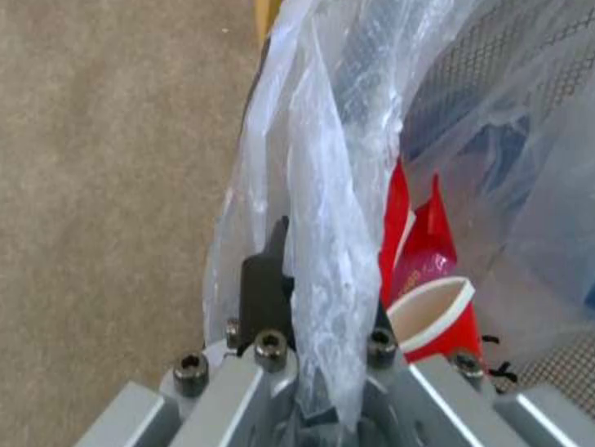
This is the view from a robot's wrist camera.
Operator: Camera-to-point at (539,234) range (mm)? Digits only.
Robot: 224
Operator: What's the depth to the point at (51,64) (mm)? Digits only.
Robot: 531
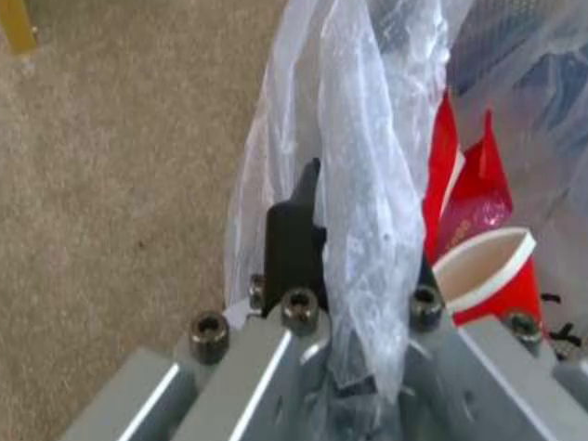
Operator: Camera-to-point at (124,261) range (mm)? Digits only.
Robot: 419
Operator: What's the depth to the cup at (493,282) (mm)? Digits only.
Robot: 199
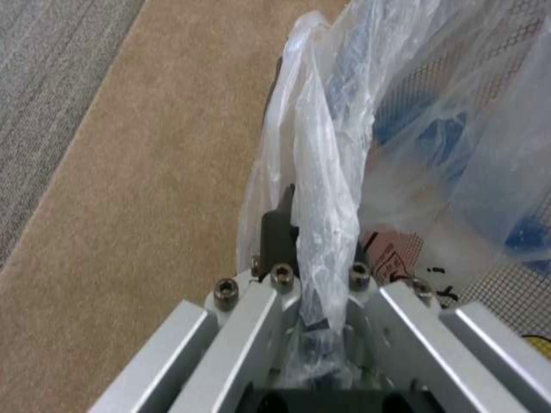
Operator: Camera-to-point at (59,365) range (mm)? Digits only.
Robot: 352
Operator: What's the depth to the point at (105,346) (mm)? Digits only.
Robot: 369
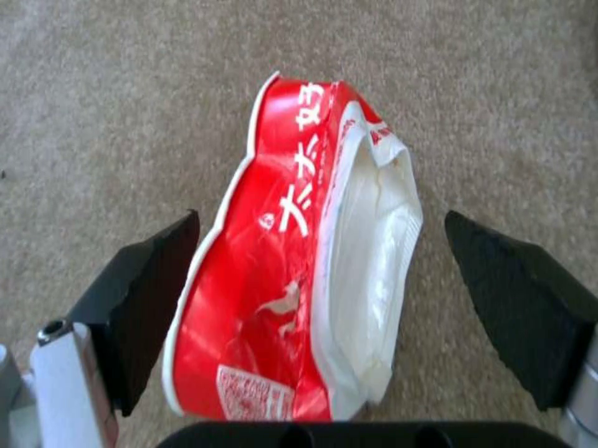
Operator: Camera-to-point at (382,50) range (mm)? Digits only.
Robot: 197
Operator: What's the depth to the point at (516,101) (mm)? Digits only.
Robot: 168
